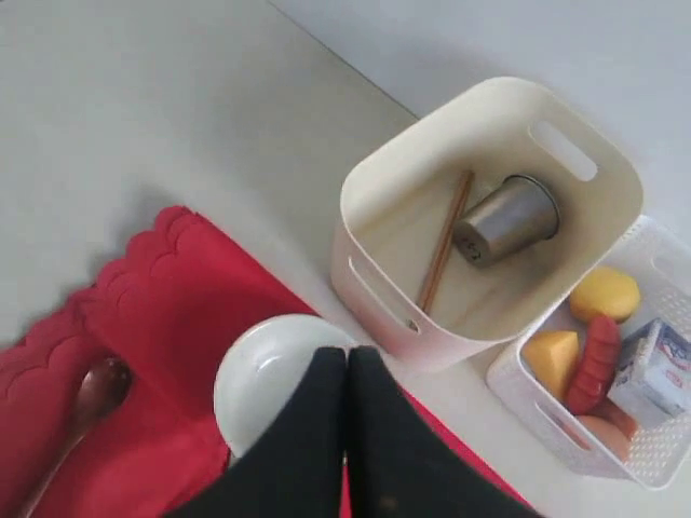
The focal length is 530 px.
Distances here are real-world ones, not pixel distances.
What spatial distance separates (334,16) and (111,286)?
15.71 inches

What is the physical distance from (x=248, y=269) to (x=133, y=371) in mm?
133

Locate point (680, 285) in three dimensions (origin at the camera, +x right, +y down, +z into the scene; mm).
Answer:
(328, 46, 522)

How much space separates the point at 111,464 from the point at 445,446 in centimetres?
43.0

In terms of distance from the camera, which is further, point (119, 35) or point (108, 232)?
point (119, 35)

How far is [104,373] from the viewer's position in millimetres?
452

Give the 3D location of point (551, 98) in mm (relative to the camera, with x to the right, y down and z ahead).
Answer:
(188, -126, 485)

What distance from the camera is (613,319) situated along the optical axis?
1.626 feet

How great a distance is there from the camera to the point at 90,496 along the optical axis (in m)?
0.42

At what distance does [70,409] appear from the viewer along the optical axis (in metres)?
0.45

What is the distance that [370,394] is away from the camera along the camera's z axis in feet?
0.31

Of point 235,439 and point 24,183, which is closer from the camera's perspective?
point 235,439

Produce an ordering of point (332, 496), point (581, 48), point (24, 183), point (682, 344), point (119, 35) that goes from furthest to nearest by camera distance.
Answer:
point (119, 35), point (24, 183), point (682, 344), point (581, 48), point (332, 496)

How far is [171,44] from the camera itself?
0.65 meters

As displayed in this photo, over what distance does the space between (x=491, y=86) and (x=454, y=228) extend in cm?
14.6

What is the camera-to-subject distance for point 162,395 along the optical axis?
1.497 ft

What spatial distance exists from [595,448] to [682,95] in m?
0.28

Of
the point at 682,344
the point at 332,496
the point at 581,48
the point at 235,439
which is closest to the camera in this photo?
the point at 332,496

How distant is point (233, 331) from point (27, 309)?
0.608 ft

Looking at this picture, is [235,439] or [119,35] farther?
[119,35]

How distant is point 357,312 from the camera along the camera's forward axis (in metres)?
0.50

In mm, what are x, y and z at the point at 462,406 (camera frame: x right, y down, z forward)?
(110, 155, 493)

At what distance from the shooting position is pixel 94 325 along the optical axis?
0.47 meters
